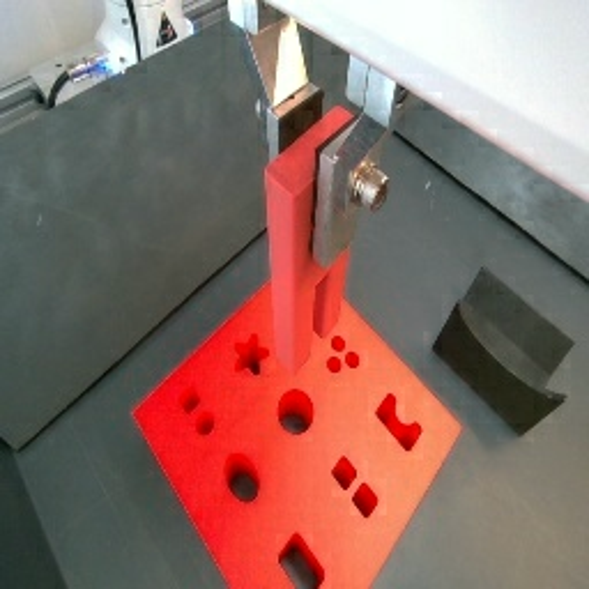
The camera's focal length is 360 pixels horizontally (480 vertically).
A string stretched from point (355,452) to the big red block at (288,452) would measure 63 millimetres.
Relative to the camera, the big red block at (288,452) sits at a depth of 335 millimetres.
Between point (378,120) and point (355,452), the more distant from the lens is point (355,452).
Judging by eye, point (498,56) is 62 millimetres from the camera.
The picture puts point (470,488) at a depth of 375 millimetres.
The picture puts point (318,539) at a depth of 304 millimetres.
